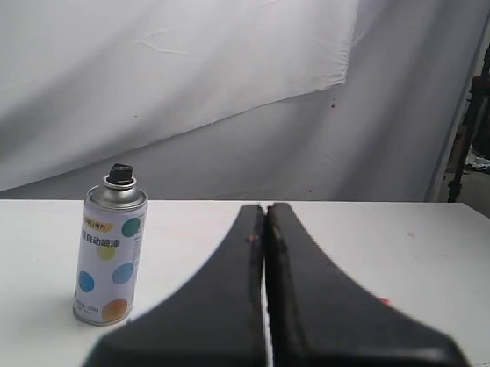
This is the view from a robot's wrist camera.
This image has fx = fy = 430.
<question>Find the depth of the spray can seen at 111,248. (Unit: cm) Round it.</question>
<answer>That's 42 centimetres.</answer>
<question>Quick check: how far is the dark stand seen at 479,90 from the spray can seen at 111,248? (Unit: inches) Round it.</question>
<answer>Approximately 48 inches.</answer>
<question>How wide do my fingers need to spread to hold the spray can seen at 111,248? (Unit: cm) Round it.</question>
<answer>Roughly 6 centimetres.</answer>
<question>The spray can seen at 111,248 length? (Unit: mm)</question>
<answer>Approximately 164 millimetres.</answer>
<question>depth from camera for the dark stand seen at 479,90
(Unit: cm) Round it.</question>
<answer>Somewhere near 130 centimetres.</answer>
